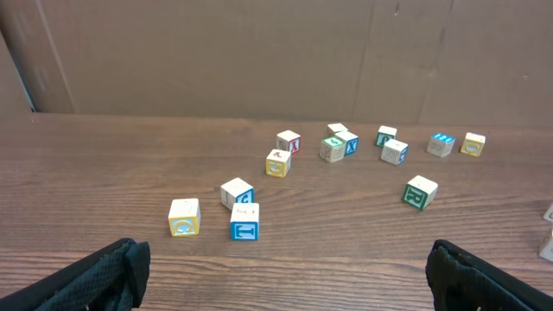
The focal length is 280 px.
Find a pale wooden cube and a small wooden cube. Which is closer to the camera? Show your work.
Pale wooden cube: pixel (237, 190), depth ≈ 34.6 cm
Small wooden cube: pixel (244, 218), depth ≈ 30.5 cm
Compare the depths: 30.5 < 34.6
Answer: small wooden cube
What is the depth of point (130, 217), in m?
0.34
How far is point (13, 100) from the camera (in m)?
0.63
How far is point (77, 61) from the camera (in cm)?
60.9
